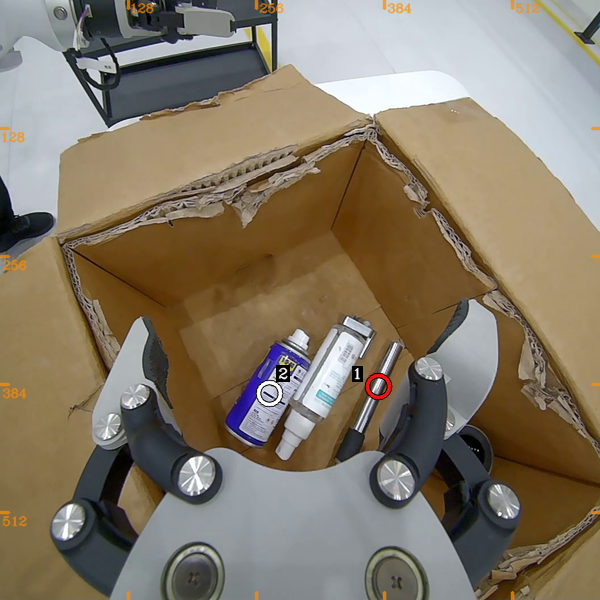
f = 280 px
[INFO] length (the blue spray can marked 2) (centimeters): 11.2
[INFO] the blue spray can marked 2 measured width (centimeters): 4.2
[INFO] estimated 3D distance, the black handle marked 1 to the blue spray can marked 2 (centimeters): 11.8
